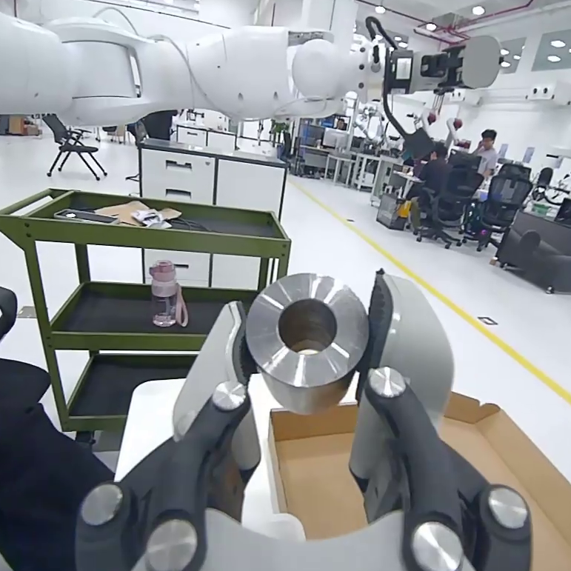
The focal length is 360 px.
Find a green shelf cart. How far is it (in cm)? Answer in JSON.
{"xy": [104, 315], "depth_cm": 113.3}
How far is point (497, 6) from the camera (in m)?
5.944
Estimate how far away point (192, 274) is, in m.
2.052
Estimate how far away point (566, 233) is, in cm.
333.8
